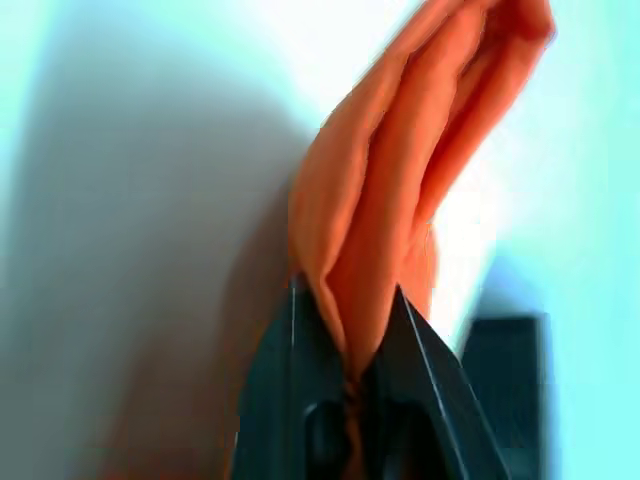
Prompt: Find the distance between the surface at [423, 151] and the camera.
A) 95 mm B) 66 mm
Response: B

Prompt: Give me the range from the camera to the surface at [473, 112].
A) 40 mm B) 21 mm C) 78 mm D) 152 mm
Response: C

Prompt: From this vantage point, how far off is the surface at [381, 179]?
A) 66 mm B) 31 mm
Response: A

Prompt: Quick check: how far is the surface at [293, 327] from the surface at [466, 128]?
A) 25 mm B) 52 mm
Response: B

